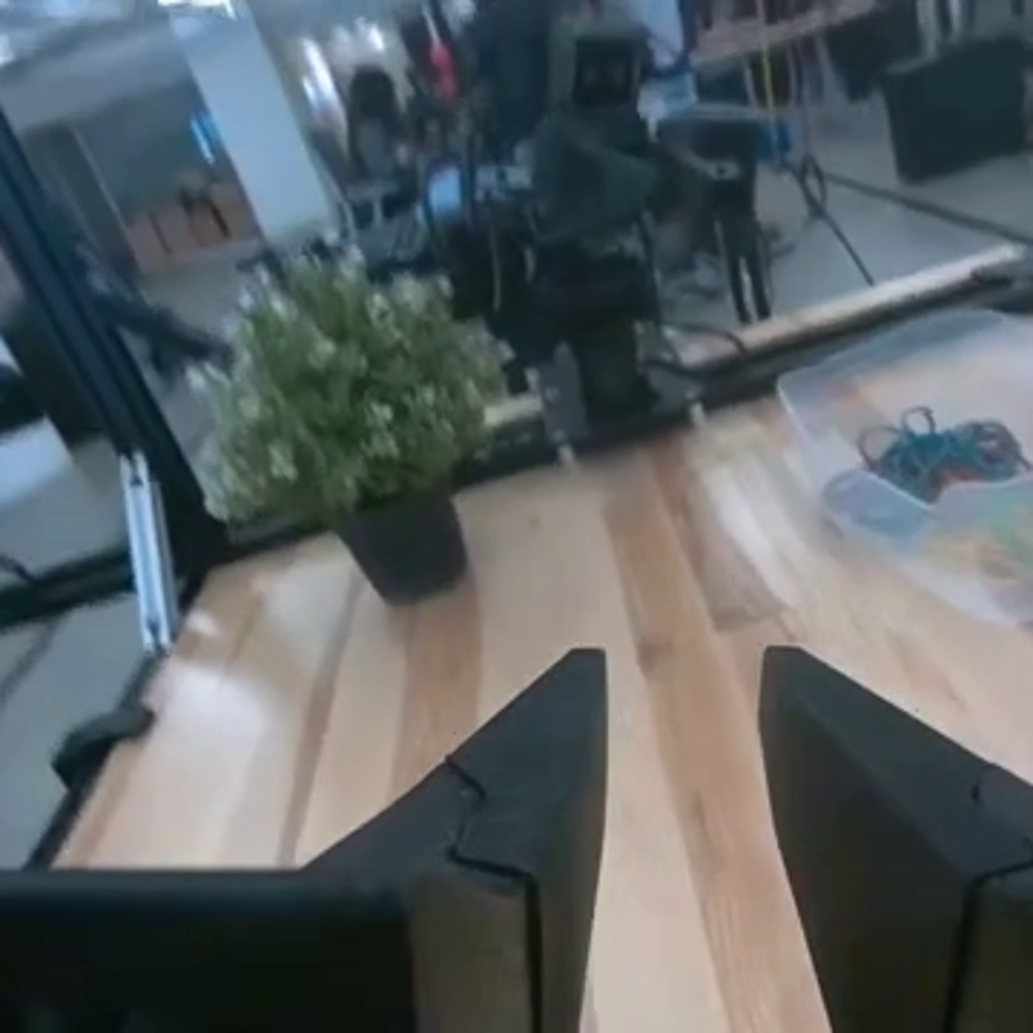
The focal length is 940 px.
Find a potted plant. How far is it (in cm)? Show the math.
Position in the image: (354, 388)
Opposite edges: (210, 398), (475, 450)
Size in pixels = sqrt((475 - 210)^2 + (450 - 398)^2) = 270 px
Actual size ≈ 15.0 cm
Distance from the camera = focal length * actual size / size in pixels = 940 * 15.0 / 270 = 52.2 cm
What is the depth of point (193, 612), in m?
0.696
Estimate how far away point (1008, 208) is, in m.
3.912
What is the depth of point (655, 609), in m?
0.527
